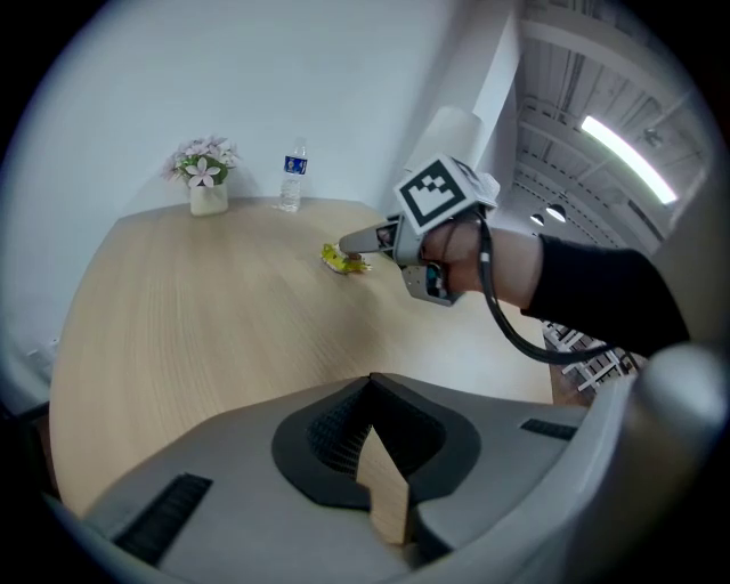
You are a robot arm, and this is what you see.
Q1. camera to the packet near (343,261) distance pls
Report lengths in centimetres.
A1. That's 29.2 centimetres.

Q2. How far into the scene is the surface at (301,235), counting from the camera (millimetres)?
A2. It's 376 millimetres away.

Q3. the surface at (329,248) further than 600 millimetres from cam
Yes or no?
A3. no

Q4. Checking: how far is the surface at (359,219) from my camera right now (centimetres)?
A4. That's 60.9 centimetres.

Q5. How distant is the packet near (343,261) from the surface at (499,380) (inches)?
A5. That's roughly 13.2 inches.

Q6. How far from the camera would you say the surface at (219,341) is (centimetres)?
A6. That's 14.6 centimetres.

